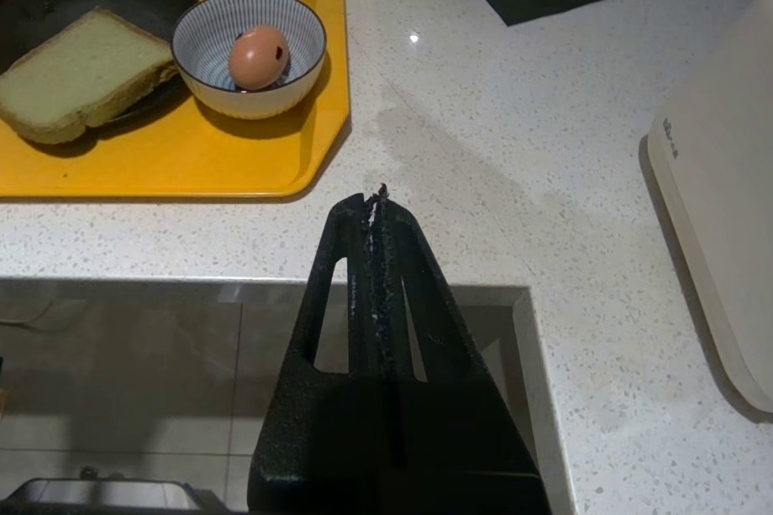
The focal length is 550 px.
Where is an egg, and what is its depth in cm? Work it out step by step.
Position in the image: (260, 49)
Endpoints: (230, 72), (287, 43)
Span in the image = √((287 - 230)² + (72 - 43)²) = 64 px
Real span ≈ 4.9 cm
Distance = focal length · real span / span in the image = 550 · 4.9 / 64 = 42.1 cm
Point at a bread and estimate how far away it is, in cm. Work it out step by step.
Position in the image: (96, 69)
Endpoints: (10, 125), (148, 33)
Span in the image = √((148 - 10)² + (125 - 33)²) = 166 px
Real span ≈ 13.0 cm
Distance = focal length · real span / span in the image = 550 · 13.0 / 166 = 43.1 cm
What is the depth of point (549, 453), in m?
0.331
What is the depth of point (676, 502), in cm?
29.8
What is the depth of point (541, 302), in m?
0.360
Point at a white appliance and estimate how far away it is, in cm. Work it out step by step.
Position in the image: (749, 140)
Endpoints: (749, 9), (749, 402)
Span in the image = 402 - 9 = 393 px
Real span ≈ 23.3 cm
Distance = focal length · real span / span in the image = 550 · 23.3 / 393 = 32.6 cm
